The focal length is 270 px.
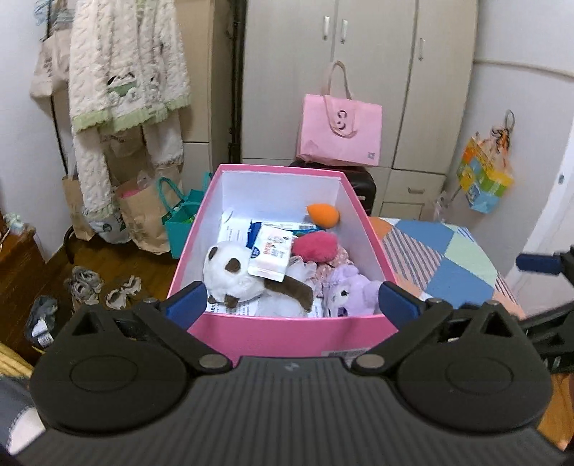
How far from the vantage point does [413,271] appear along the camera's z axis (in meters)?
0.403

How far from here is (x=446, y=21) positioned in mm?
777

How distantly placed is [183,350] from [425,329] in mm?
73

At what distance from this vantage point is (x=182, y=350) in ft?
0.200

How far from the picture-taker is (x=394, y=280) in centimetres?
23.3

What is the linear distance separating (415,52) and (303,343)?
1.188m

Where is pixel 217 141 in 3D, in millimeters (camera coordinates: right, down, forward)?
(-357, -397, 1247)

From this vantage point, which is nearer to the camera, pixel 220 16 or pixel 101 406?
pixel 101 406

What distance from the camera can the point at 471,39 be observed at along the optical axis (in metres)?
0.808

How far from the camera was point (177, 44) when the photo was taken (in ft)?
2.695

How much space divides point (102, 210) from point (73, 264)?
702mm

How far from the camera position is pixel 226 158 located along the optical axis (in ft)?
4.506

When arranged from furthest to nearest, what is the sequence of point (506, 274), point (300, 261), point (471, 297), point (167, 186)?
point (167, 186)
point (506, 274)
point (471, 297)
point (300, 261)

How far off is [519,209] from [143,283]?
162.1cm

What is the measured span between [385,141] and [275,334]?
111.8cm

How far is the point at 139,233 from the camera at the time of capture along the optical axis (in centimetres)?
101.8

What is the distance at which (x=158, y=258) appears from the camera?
1.257 m

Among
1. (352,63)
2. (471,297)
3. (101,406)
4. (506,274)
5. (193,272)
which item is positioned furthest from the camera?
(352,63)

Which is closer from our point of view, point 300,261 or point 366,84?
point 300,261

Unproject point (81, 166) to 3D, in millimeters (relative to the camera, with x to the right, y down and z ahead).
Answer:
(-683, -182, 668)

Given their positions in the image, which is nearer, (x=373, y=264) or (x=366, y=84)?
(x=373, y=264)

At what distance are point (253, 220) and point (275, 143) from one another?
71.8cm

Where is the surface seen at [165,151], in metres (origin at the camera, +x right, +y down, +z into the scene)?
(-0.571, -0.321, 1.105)
